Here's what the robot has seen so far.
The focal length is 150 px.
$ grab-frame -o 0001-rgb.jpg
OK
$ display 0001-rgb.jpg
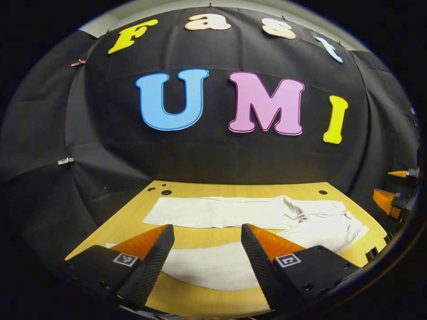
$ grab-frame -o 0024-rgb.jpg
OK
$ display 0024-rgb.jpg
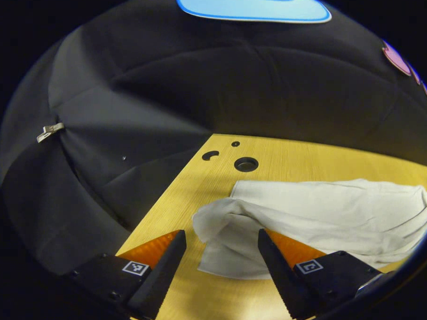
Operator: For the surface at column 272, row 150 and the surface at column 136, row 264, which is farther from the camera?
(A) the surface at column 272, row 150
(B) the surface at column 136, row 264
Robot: A
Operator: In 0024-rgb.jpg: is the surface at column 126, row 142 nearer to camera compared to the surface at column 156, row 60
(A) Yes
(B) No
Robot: B
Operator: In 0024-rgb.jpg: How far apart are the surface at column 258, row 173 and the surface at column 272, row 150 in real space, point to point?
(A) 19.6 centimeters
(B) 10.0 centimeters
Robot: B
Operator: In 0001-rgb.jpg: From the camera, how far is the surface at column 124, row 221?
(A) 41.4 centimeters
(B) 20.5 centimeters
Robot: A
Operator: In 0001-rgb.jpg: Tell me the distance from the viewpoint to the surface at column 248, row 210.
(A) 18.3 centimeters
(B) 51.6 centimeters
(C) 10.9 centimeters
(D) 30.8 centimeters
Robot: B
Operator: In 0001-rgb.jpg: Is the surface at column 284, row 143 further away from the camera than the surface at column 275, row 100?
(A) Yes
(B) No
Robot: A
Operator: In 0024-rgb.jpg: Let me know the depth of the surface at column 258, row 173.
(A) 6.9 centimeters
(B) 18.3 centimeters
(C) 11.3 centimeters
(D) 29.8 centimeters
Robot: D
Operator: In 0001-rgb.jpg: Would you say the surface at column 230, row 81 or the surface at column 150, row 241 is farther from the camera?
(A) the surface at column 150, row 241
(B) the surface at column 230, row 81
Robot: B
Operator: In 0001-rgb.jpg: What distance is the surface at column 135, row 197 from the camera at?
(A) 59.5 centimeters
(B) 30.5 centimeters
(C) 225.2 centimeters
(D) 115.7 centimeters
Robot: A
